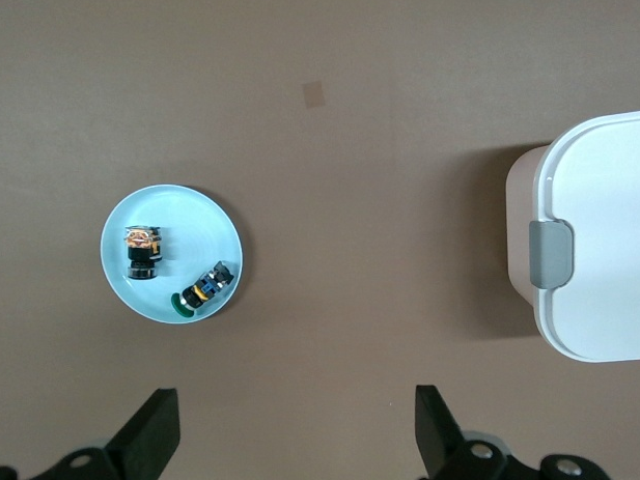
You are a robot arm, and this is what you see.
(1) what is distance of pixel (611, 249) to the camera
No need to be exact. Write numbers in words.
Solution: Thirty-six centimetres.
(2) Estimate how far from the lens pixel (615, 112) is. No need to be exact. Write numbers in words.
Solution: Forty-nine centimetres.
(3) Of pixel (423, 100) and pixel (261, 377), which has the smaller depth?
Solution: Pixel (423, 100).
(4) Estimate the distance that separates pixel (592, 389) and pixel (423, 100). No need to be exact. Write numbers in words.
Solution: Forty-six centimetres.
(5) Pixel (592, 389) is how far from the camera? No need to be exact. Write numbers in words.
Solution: Fifty-five centimetres.
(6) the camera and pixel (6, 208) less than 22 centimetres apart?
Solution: No.
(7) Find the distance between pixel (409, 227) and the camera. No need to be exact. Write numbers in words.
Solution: Fifty-two centimetres.
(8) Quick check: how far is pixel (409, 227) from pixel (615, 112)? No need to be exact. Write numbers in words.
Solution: Twenty-nine centimetres.
